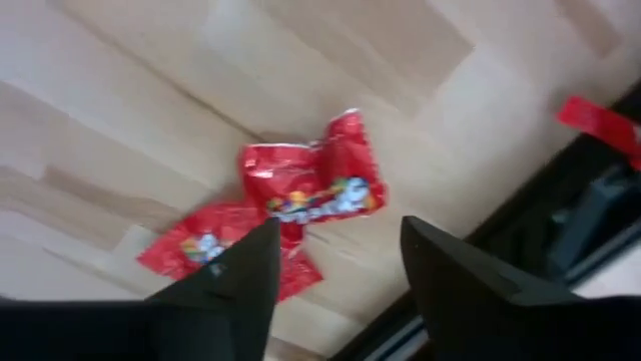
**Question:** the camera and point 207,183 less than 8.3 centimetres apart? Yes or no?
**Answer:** no

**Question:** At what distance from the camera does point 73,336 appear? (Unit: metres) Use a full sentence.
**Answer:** Point 73,336 sits 0.035 metres from the camera.

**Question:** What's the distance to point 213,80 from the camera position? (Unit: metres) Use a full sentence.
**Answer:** Point 213,80 sits 0.151 metres from the camera.

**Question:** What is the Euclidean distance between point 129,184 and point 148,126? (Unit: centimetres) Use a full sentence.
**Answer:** distance from point 129,184 to point 148,126 is roughly 3.7 centimetres

